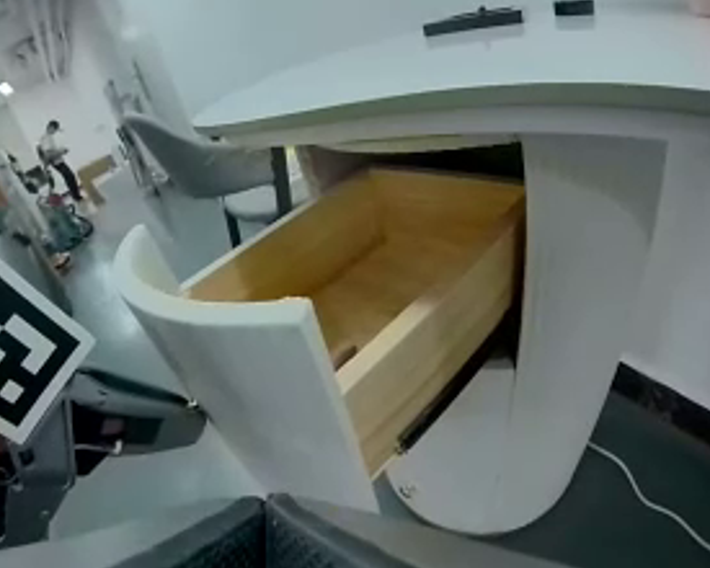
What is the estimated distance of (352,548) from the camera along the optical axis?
73 millimetres

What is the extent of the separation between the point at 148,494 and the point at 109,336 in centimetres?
90.8

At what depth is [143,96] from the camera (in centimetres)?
283.6

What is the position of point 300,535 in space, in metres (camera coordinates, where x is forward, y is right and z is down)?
(0.080, -0.010, 0.058)

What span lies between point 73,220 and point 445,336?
365.4 cm

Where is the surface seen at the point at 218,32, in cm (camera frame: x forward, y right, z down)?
(140.9, -52.7, -106.9)

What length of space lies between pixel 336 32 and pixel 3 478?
3.785ft

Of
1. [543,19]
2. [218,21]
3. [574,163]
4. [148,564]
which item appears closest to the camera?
[148,564]

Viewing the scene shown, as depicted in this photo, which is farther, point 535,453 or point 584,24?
point 535,453

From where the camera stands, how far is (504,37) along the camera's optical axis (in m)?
0.31

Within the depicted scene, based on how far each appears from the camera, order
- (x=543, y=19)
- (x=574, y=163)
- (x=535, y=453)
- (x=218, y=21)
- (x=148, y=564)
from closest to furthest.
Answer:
(x=148, y=564)
(x=574, y=163)
(x=543, y=19)
(x=535, y=453)
(x=218, y=21)

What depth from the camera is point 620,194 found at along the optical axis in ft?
0.93

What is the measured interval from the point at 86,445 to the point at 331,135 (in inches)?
8.51

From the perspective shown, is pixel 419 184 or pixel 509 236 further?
pixel 419 184

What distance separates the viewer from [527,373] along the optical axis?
39.3 centimetres

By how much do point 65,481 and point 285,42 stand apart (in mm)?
1342

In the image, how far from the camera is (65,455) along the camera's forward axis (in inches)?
5.64

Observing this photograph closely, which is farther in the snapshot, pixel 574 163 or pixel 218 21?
pixel 218 21

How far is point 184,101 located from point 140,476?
2.16m

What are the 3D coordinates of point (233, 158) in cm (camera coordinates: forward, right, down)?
(87.1, -27.9, -30.1)

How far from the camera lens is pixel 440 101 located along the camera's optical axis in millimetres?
164

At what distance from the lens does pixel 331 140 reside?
0.21m

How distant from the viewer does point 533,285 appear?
324mm
